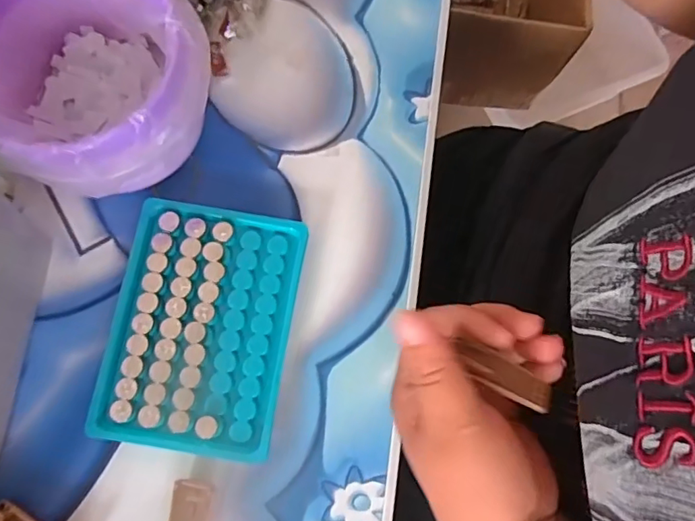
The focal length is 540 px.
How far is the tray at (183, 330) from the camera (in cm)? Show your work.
Edge pixels: (221, 209), (176, 451)
True size ≈ 13.6 cm
Size in pixels = √((221 - 176)² + (451 - 209)²) = 246 px
Depth = focal length · true size / size in pixels = 540 · 13.6 / 246 = 29.9 cm
